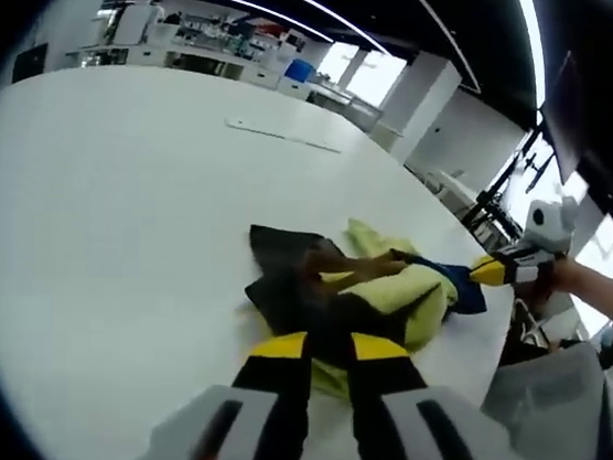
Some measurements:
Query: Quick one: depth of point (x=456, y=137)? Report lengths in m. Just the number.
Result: 4.120
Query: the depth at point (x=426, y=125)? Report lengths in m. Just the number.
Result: 3.947
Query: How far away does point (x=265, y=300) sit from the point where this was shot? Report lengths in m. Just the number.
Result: 0.153
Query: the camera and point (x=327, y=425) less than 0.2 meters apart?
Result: Yep.
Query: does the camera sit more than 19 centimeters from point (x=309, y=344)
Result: Nope.
